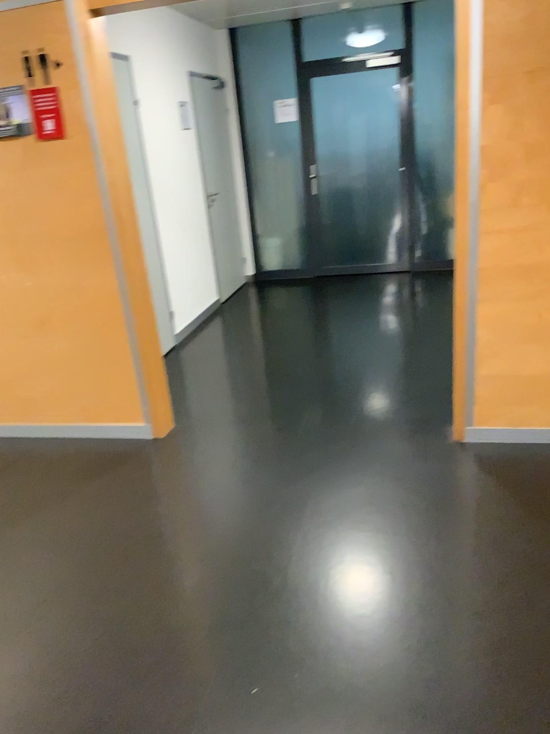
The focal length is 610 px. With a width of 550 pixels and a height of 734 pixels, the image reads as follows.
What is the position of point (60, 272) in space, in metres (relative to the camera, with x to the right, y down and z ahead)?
(-1.07, -0.43, 3.06)

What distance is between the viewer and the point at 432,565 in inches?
81.3

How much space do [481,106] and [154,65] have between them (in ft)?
9.17

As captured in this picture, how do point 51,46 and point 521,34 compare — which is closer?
point 521,34

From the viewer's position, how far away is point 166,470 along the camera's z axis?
2.89 metres

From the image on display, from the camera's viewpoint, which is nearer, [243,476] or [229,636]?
[229,636]

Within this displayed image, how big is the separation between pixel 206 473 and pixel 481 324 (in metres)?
1.40

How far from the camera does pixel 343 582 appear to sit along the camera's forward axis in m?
2.03

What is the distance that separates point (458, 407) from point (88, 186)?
6.58 feet

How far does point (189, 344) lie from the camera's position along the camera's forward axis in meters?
4.59

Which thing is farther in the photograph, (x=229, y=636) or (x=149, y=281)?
(x=149, y=281)

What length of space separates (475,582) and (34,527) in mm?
1724

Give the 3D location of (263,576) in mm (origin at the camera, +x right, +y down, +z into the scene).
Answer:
(-35, 748, 2100)

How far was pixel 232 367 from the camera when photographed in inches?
161

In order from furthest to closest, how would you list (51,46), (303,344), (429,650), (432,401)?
(303,344) > (432,401) > (51,46) > (429,650)

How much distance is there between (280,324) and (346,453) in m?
2.23

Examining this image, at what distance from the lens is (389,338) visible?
4305 mm

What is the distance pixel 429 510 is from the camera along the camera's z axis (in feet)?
7.77

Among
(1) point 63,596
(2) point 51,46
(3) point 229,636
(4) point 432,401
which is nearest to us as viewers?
(3) point 229,636

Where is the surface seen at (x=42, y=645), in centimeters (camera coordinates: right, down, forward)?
(-72, 89, 190)

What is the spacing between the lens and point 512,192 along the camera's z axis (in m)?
2.46

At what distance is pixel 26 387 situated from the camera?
337 cm

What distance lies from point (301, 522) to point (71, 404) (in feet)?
5.21
